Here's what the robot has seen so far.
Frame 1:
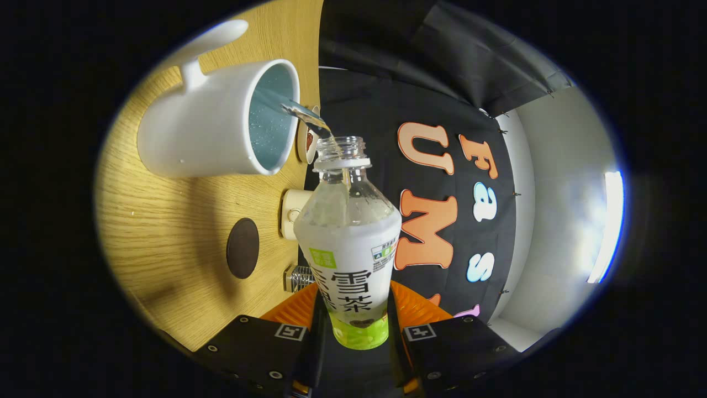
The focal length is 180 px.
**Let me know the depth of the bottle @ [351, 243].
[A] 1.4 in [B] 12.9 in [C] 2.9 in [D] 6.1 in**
[C]

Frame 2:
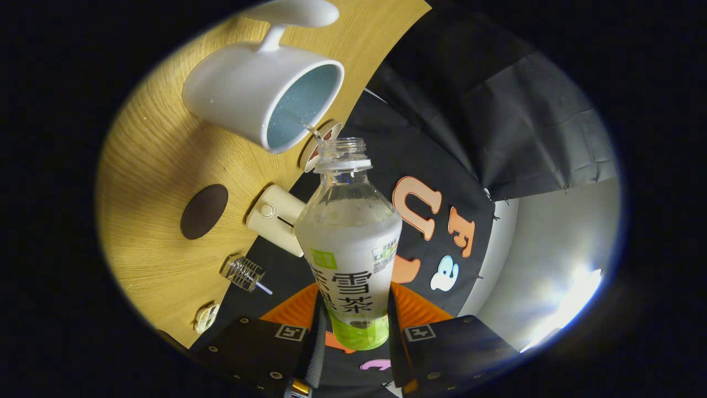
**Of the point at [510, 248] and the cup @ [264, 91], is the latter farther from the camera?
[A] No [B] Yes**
[A]

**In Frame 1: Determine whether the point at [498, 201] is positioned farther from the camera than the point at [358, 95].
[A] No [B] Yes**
[B]

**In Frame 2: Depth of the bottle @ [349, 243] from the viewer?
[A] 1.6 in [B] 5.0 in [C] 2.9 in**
[C]

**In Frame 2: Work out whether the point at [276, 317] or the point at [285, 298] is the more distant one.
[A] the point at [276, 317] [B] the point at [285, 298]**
[B]

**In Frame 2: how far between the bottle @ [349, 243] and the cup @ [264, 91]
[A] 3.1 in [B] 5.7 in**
[A]

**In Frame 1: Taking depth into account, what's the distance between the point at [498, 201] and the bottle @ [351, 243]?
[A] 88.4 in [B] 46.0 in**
[B]

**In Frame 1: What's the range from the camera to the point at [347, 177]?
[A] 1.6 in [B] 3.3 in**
[B]

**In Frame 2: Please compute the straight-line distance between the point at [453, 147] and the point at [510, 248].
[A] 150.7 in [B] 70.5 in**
[B]

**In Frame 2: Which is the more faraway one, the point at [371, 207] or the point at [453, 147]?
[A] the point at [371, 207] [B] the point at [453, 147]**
[B]

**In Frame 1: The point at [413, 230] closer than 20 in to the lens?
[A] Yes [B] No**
[B]

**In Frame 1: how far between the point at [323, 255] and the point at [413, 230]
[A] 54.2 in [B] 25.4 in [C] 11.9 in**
[B]

